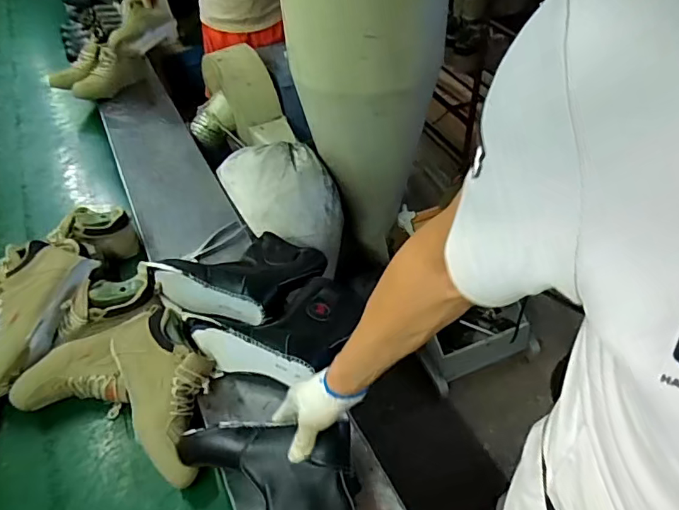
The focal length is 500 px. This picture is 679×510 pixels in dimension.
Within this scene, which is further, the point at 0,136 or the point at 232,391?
the point at 0,136

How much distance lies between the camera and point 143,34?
1493mm

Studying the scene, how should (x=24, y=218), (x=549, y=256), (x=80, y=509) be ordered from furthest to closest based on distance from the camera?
(x=24, y=218) → (x=80, y=509) → (x=549, y=256)

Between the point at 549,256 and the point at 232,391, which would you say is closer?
the point at 549,256

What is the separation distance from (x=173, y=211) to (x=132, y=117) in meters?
0.65

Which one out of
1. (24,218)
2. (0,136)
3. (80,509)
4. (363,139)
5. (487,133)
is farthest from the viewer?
(0,136)

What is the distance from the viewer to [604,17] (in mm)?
171

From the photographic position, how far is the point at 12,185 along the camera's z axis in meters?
1.44

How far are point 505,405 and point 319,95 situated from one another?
3.510ft

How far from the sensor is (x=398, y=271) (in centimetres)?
49.3

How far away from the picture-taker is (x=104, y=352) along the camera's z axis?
89.2 centimetres

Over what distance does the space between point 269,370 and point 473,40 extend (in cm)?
155.5

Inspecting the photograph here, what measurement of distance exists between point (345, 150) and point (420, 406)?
824 millimetres

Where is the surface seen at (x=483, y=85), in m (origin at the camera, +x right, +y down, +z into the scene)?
(0.616, -0.723, 2.123)

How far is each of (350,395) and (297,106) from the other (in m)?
1.12

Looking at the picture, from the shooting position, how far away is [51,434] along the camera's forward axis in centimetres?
88.5

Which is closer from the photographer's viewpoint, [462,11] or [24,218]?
[24,218]

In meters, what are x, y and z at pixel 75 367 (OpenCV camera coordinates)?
(-0.468, 0.200, 0.884)

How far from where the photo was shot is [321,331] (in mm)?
907

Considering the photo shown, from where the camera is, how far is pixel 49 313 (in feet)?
3.05

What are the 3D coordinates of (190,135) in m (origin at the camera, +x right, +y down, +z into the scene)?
(-0.480, -0.383, 1.596)

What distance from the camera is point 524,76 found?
22.4cm

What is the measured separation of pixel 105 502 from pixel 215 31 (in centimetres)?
165.1
